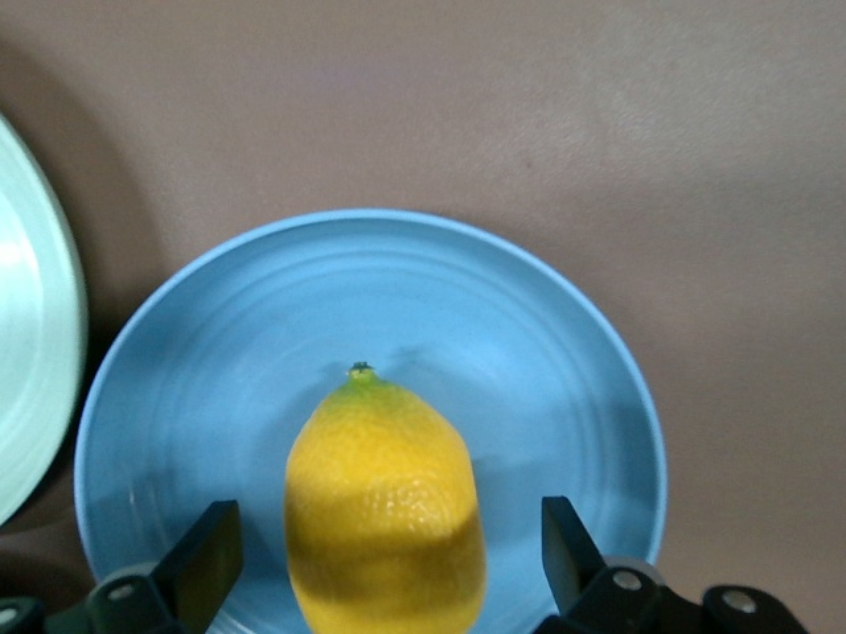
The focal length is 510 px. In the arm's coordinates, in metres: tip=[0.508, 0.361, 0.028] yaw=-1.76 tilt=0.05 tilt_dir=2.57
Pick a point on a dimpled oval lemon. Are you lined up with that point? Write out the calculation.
Dimpled oval lemon: pixel (382, 514)
Going straight down, the gripper lands at: (392, 505)
Error right in the picture ≈ 0.000 m
Error up in the picture ≈ 0.014 m
Picture right, in the arm's axes = (cos(yaw), sin(yaw)) = (cos(-1.76), sin(-1.76)) = (-0.188, -0.982)
Picture up, in the arm's axes = (-sin(yaw), cos(yaw)) = (0.982, -0.188)
Move = error right * picture right + error up * picture up = 0.000 * (-0.188, -0.982) + 0.014 * (0.982, -0.188) = (0.014, -0.003) m
Goal = tip + move = (0.508, 0.361) + (0.014, -0.003) = (0.522, 0.358) m
Distance to move = sqrt(0.014^2 + (-0.003)^2) = 0.014 m
Lined up (within 0.02 m)? 0.014 < 0.02, so yes
